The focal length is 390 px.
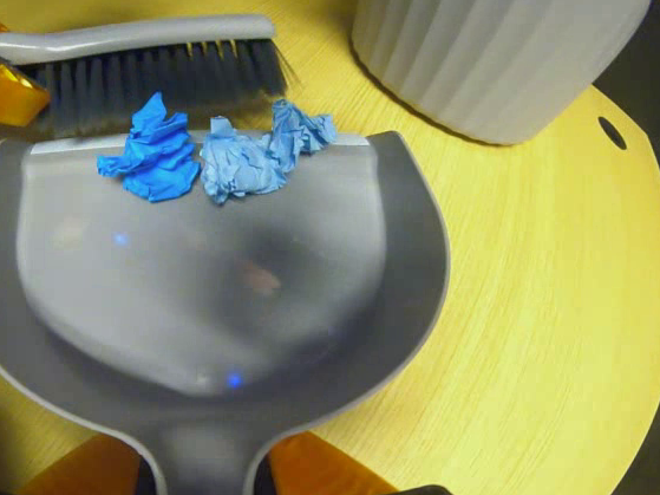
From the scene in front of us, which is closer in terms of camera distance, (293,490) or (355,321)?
(293,490)

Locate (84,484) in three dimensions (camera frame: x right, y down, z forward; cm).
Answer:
(-6.1, 7.8, 6.9)

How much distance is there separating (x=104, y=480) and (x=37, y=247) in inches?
5.17

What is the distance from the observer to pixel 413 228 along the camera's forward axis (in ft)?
0.608

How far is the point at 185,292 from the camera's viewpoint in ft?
0.528

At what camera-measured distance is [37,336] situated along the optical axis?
0.118 m

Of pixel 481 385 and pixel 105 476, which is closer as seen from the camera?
pixel 105 476

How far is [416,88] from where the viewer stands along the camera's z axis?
0.250 m

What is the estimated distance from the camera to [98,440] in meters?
0.096

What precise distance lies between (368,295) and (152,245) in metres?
0.108

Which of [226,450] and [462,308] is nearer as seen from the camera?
[226,450]

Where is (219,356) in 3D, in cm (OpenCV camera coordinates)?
(-4.6, 5.4, 15.3)

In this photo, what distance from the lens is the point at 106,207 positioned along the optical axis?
161mm

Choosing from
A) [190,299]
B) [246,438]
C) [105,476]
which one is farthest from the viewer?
[190,299]

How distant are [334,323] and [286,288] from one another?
0.096ft

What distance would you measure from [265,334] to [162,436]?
0.235ft

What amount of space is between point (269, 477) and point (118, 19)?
1.279ft

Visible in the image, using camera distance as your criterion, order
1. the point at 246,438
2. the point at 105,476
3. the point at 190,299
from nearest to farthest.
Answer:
the point at 105,476, the point at 246,438, the point at 190,299

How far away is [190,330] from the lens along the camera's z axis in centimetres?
15.5

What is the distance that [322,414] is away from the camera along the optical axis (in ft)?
0.393

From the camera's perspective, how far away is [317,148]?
0.627ft

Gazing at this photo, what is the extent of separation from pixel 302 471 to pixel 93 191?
170 millimetres

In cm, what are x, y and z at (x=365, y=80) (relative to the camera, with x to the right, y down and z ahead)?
(3.7, -14.5, 27.3)
